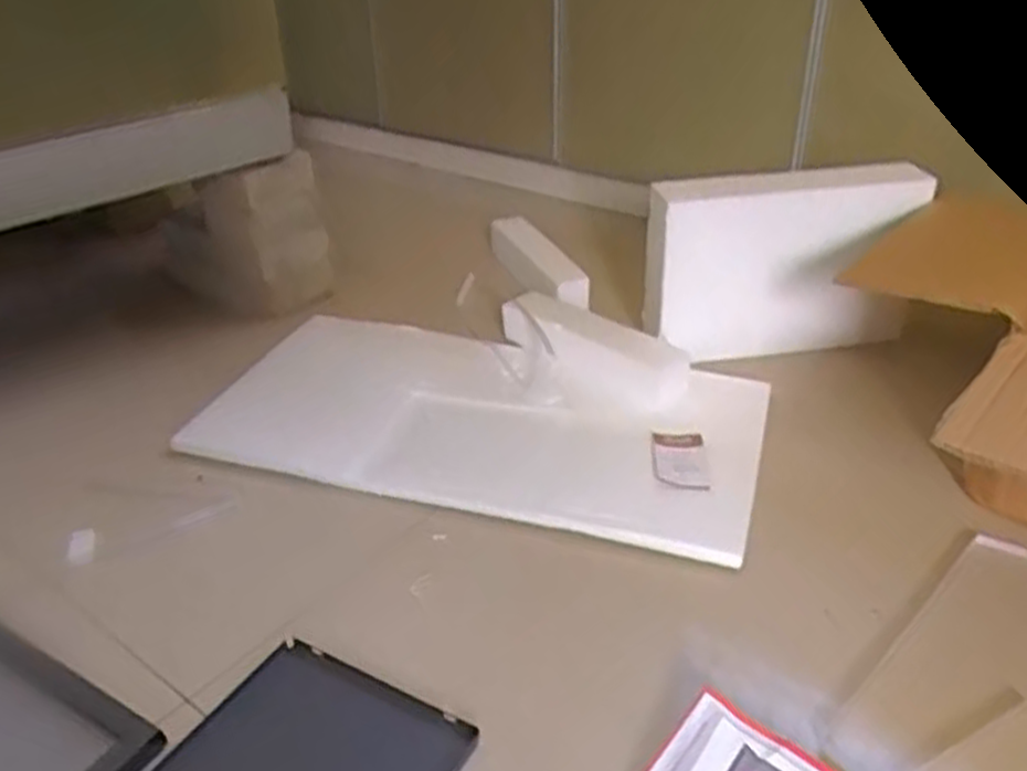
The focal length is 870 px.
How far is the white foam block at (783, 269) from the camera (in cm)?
98.4
